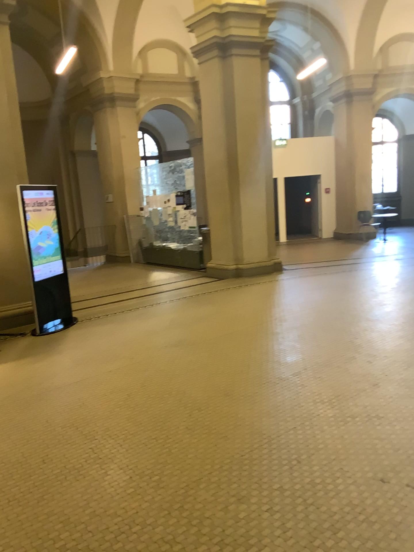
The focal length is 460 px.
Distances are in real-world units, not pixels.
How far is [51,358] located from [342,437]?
3.07m

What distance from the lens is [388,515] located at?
7.00 ft

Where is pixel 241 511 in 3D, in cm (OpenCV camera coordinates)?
(17, 117, 222)

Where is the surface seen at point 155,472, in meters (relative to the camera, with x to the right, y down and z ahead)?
(-0.29, 1.15, 2.58)

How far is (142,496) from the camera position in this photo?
2385 millimetres

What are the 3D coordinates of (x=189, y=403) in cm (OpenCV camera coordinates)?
(-12, 100, 344)

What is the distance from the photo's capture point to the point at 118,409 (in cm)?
340

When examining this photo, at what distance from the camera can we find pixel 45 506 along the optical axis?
7.73ft

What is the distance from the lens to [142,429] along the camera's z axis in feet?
10.1

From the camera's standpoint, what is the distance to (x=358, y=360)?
158 inches

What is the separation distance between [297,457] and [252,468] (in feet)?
0.92

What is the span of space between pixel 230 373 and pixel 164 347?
1052 millimetres

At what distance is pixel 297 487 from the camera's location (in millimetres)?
2371

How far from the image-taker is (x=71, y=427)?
3.19 metres

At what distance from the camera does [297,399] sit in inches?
132
